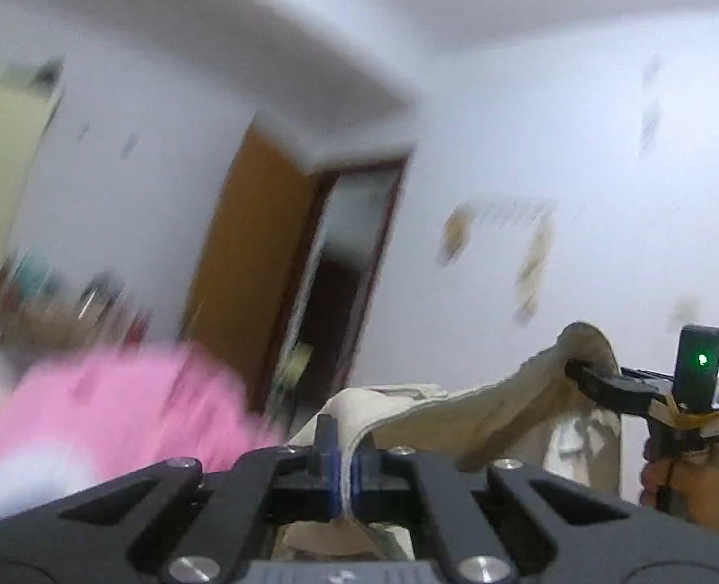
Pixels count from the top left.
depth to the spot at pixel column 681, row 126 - 1.5 metres.
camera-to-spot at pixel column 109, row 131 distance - 2.3 metres.
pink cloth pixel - column 105, row 426
